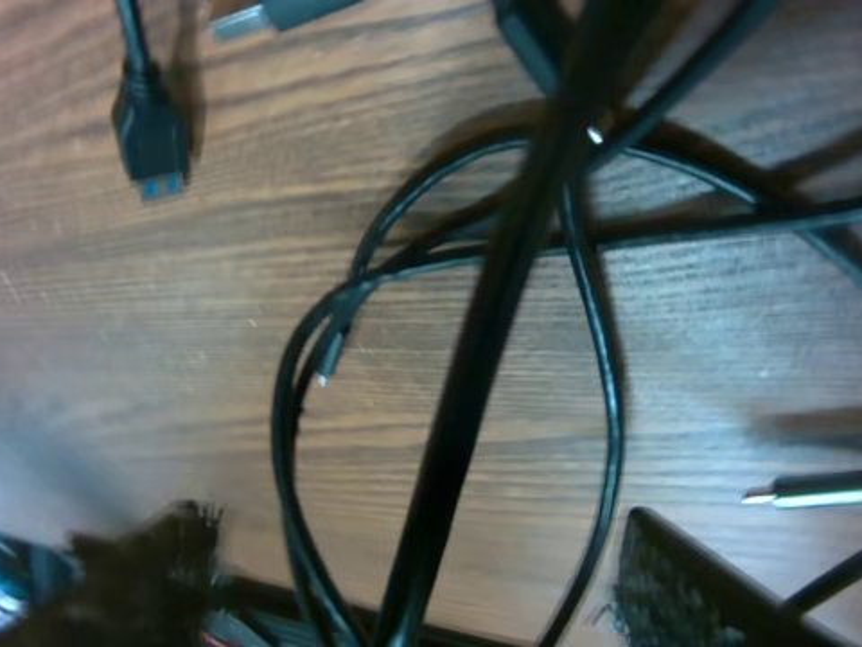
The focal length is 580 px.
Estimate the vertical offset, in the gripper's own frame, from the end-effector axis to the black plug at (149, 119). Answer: 5.7 cm up.
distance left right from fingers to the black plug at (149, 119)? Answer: 6.9 cm to the left.
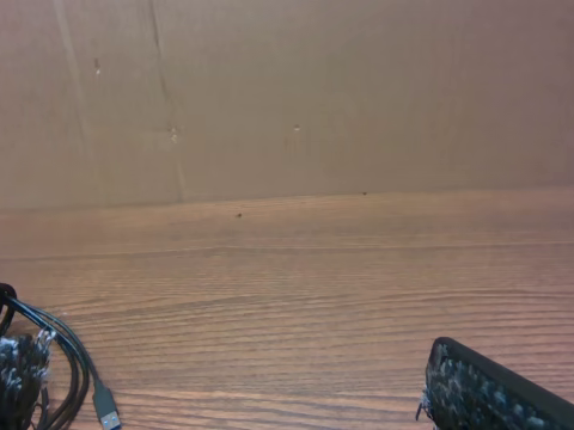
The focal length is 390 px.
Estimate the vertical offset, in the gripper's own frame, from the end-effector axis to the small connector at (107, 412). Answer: 18.8 cm down.
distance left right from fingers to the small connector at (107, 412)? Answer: 10.2 cm to the left.
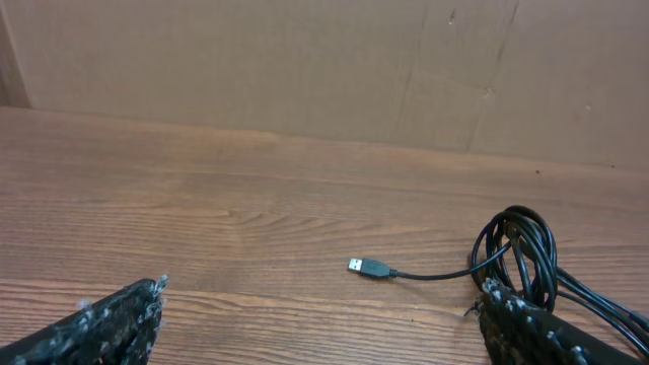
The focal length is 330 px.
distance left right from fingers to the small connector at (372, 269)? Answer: 4.7 cm to the right.
